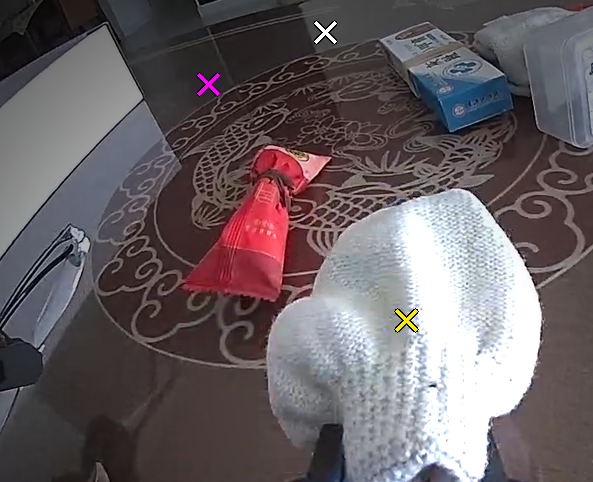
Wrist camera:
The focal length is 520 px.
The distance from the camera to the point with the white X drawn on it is 50 centimetres.
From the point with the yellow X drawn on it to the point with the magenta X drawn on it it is 46 centimetres.
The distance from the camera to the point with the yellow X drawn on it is 10 centimetres.
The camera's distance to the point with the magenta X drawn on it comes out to 51 centimetres.
